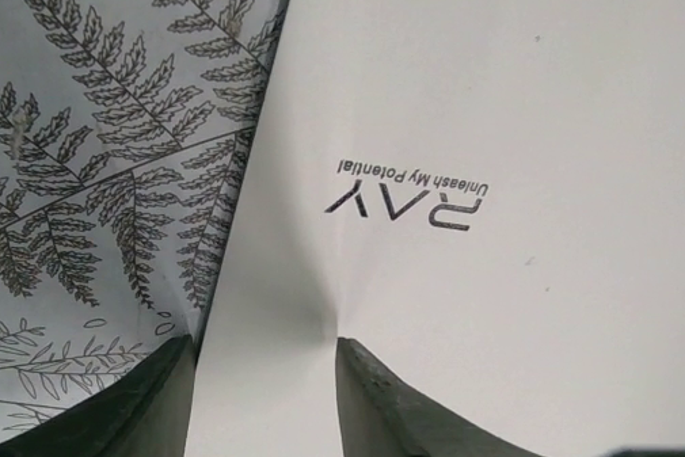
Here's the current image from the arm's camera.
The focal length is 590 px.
Question: If the camera image were mistakenly flipped horizontally, would the booklet at (x=533, y=107) appear to the left or right of the gripper?
Answer: left

Question: Is a small rightward camera yaw a good way to centre the booklet at (x=533, y=107)?
Answer: yes

